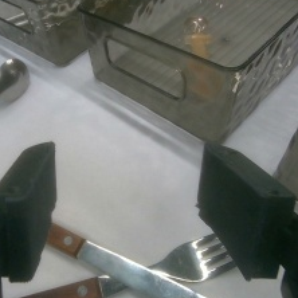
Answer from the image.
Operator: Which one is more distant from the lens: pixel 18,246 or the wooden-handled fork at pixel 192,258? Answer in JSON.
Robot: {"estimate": "wooden-handled fork at pixel 192,258"}
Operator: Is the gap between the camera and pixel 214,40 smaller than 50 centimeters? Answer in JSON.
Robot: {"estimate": true}
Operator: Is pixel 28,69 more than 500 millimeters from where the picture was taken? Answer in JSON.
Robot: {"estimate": false}
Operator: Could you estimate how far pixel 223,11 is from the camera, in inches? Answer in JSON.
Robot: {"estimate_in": 14.4}
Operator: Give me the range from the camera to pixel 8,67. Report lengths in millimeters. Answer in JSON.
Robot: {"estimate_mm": 276}
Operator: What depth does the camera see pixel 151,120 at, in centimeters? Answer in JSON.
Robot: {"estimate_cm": 26.3}
